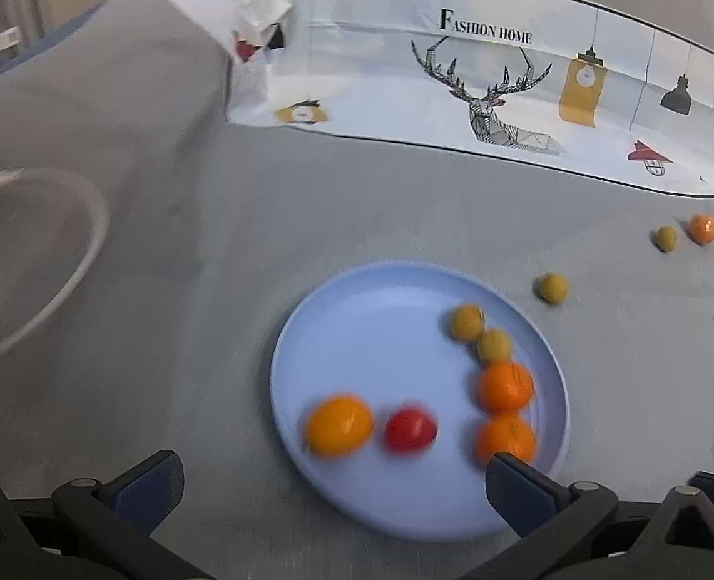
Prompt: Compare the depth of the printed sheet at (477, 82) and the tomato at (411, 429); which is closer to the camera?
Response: the tomato

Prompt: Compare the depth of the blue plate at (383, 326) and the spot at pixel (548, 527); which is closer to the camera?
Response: the spot at pixel (548, 527)

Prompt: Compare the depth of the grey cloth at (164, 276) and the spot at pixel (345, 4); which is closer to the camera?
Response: the grey cloth at (164, 276)

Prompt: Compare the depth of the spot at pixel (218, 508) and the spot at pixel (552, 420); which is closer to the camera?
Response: the spot at pixel (218, 508)

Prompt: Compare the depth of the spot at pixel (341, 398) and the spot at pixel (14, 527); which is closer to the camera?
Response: the spot at pixel (14, 527)

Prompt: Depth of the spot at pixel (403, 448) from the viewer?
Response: about 0.256 meters

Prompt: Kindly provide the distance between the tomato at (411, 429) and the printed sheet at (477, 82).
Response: about 0.499 meters

